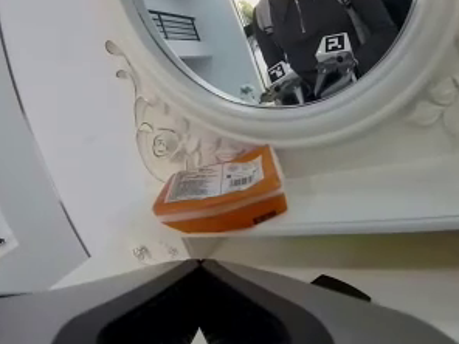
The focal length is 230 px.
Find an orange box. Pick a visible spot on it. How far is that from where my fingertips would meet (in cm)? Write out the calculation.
Where the fingertips would meet: at (191, 262), depth ≈ 10.7 cm
Orange box: at (239, 194), depth ≈ 24.4 cm
Forward = object depth - fingertip depth = 24.4 - 10.7 = 13.7 cm
Right of the fingertips ≈ 4.3 cm
Down from the fingertips ≈ -0.8 cm
Total distance = √(forward² + right² + down²) = √(13.7² + 4.3² + (-0.8)²) = 14.4 cm
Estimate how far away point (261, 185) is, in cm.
23.9
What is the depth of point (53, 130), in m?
0.73
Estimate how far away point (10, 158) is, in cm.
79.9
